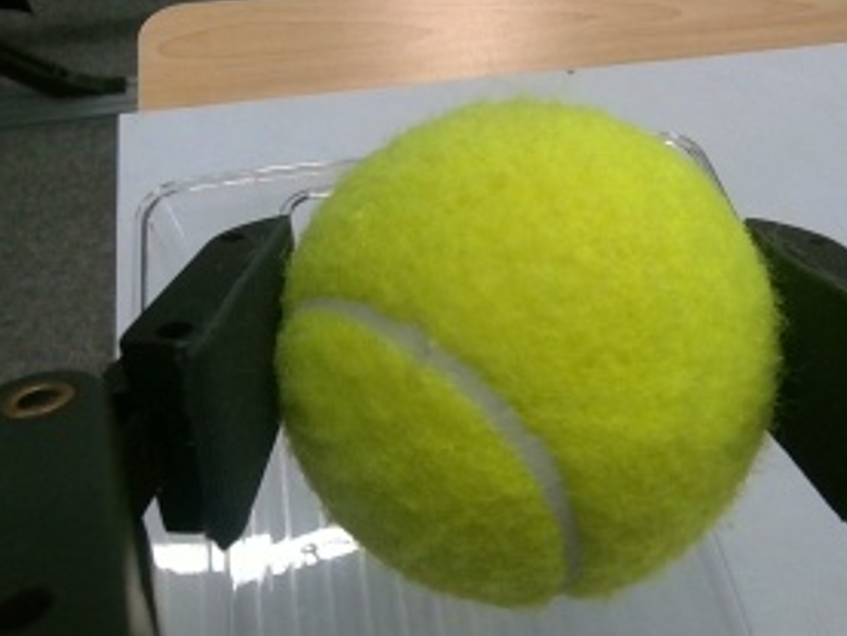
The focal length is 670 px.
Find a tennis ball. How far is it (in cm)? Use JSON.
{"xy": [529, 348], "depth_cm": 7.5}
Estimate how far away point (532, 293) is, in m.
0.075
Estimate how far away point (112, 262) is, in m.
1.033
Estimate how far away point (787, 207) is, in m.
0.286
